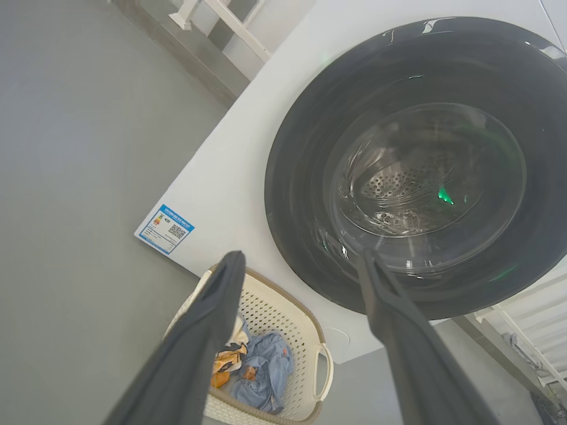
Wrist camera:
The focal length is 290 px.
Along the camera's viewing axis, pixel <306, 389> is 53.0 centimetres out.
The distance from the camera to pixel <315, 255> is 49.3 centimetres.
Measured from the camera, the closer of pixel <161, 240> and pixel <536, 41> is pixel <536, 41>.
The depth of pixel <493, 119> is 36.6 centimetres.
The distance from pixel <161, 240> to pixel <315, 255> is 28.9 centimetres.
